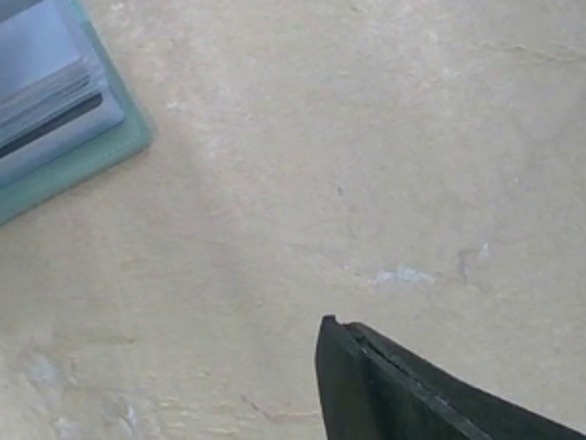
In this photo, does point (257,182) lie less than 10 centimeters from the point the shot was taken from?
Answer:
No.
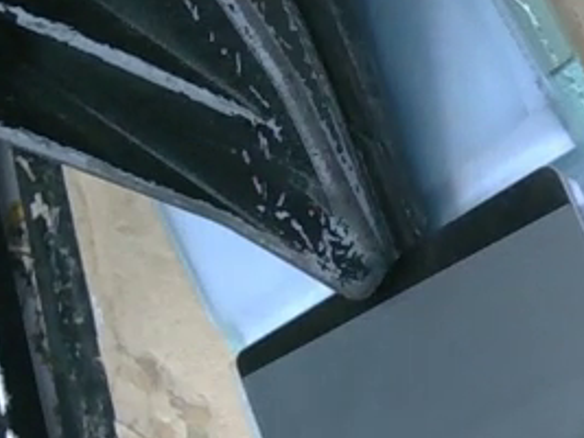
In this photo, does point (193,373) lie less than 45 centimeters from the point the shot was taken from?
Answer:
Yes.
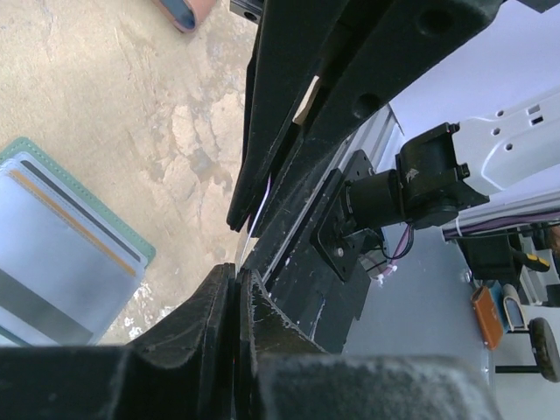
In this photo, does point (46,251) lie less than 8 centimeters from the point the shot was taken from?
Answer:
No.
